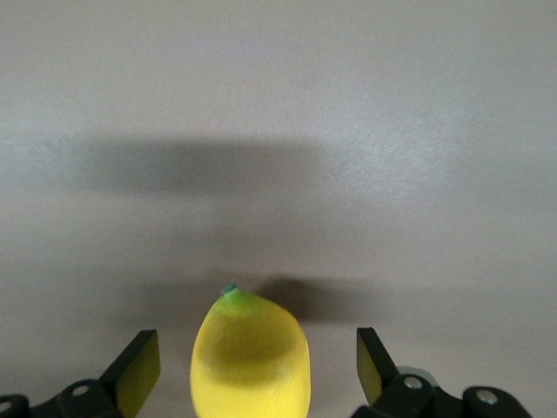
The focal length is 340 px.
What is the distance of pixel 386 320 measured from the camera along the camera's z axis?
0.206m

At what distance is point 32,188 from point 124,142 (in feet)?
0.212

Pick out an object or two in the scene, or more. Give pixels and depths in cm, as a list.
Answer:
- lemon (251,358): 15.1 cm

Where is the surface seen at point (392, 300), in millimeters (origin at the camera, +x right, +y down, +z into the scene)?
(68, 55, 204)

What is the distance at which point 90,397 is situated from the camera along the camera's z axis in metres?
0.099

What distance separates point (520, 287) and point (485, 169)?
0.076 meters

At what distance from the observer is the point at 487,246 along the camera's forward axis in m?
0.197

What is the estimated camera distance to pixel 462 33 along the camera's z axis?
0.587 ft

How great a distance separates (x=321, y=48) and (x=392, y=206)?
9.7cm

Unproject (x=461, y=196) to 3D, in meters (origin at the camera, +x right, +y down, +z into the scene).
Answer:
(0.104, -0.008, 0.193)

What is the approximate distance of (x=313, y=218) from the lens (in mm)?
197

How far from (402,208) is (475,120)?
6.2 cm

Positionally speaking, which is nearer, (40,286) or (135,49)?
(135,49)

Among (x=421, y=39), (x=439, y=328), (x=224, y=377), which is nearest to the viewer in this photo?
(x=224, y=377)

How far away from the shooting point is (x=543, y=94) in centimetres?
18.3

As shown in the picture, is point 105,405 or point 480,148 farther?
point 480,148

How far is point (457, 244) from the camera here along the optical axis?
7.76 inches

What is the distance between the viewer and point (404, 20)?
179 mm
